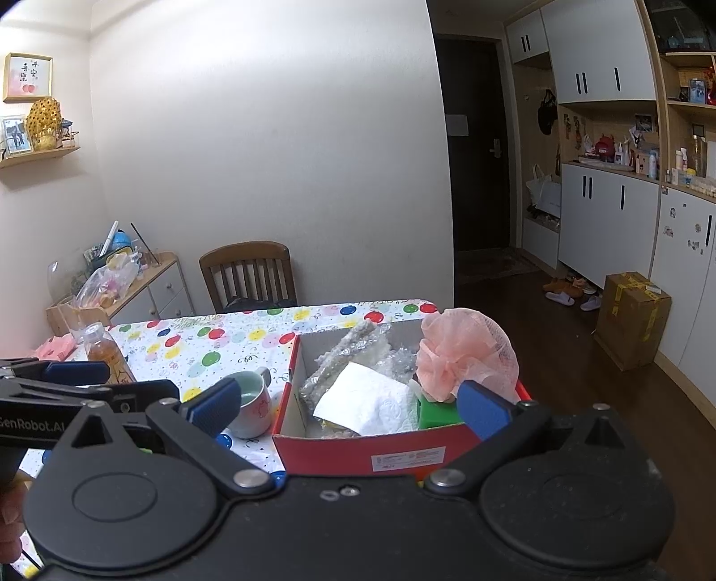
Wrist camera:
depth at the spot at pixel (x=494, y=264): 2.6 m.
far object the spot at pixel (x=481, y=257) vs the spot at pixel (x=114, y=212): The spot at pixel (x=481, y=257).
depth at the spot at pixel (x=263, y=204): 1.3 m.
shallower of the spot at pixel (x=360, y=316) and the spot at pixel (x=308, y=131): The spot at pixel (x=360, y=316).
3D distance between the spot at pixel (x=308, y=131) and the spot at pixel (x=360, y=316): 0.9 m.
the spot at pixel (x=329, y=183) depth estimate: 1.3 m.
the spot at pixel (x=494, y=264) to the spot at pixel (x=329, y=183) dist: 1.9 m.
